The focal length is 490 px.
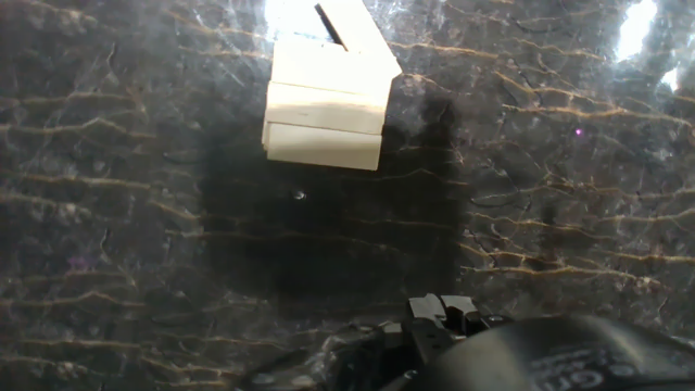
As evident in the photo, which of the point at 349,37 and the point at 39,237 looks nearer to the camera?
the point at 349,37

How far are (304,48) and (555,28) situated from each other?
0.208m

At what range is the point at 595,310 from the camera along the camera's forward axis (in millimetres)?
470

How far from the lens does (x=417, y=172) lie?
41.4 cm

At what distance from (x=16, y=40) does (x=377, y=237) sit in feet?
1.029

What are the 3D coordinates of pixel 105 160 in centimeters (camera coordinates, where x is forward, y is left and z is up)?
(39.1, 19.7, 3.1)

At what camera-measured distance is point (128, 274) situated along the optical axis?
422 mm

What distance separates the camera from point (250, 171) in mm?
403

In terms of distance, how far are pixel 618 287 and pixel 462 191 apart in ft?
0.605

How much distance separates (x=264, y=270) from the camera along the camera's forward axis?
430mm

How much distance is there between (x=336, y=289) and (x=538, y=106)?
0.762 feet

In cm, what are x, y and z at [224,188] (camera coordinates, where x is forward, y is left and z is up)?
(40.5, 10.8, 0.9)

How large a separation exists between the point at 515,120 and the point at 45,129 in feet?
1.221

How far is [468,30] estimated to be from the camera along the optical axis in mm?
383

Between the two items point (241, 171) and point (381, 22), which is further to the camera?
point (241, 171)

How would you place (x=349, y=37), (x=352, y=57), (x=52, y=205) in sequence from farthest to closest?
(x=52, y=205), (x=349, y=37), (x=352, y=57)

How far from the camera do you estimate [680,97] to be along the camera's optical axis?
16.30 inches

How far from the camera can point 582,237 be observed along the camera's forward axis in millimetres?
446

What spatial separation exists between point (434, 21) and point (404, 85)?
53mm

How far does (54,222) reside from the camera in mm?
403

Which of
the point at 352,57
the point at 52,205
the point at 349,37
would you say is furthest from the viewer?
the point at 52,205

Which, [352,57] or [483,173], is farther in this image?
[483,173]

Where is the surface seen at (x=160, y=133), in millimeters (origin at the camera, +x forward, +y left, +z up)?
(388, 153, 52)
